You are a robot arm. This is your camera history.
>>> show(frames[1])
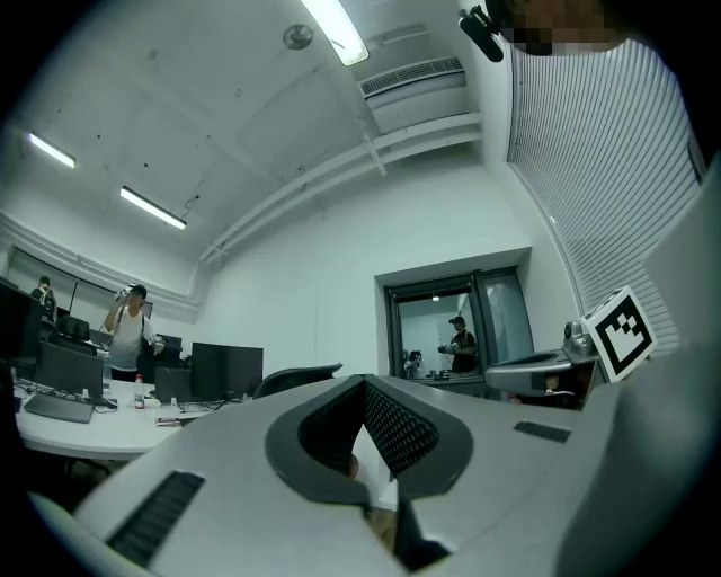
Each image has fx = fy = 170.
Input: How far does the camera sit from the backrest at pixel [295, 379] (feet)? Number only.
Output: 1.3
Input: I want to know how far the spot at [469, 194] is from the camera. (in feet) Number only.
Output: 3.9
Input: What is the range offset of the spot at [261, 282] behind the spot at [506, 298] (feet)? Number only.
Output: 3.1
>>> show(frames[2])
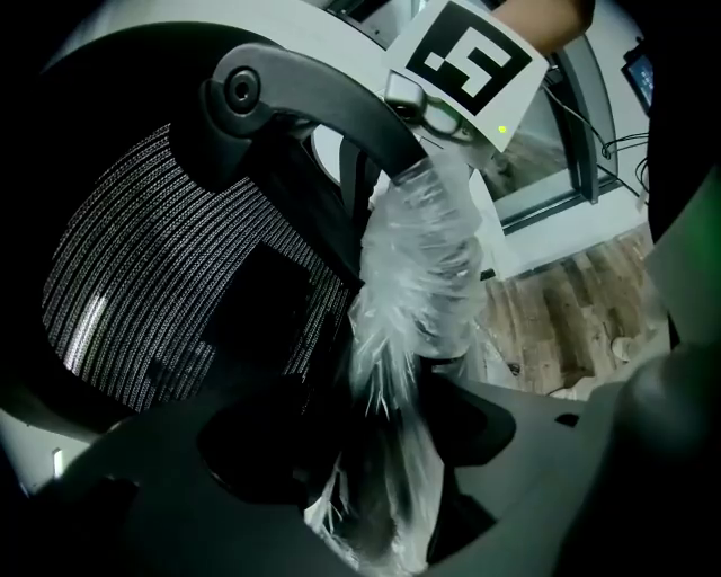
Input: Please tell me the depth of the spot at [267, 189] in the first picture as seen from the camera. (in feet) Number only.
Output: 7.2
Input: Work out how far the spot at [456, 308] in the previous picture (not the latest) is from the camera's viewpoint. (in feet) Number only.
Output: 4.3
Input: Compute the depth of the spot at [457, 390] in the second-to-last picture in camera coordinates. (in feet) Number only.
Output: 3.5
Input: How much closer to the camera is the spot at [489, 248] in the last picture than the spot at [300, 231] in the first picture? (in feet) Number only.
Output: 3.8
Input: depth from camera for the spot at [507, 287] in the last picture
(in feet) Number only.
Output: 3.0
